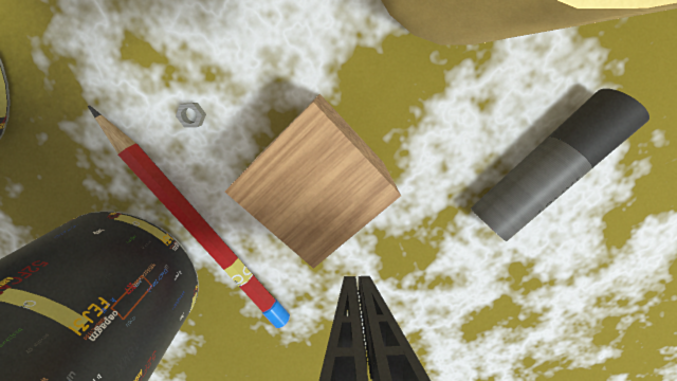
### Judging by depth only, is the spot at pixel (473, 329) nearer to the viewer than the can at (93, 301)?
No.

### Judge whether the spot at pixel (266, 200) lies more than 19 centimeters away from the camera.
No.

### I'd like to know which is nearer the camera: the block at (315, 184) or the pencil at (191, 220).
The block.

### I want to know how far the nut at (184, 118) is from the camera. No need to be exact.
13 centimeters.

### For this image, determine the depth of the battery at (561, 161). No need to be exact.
12 centimeters.

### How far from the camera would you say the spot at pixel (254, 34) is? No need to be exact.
12 centimeters.

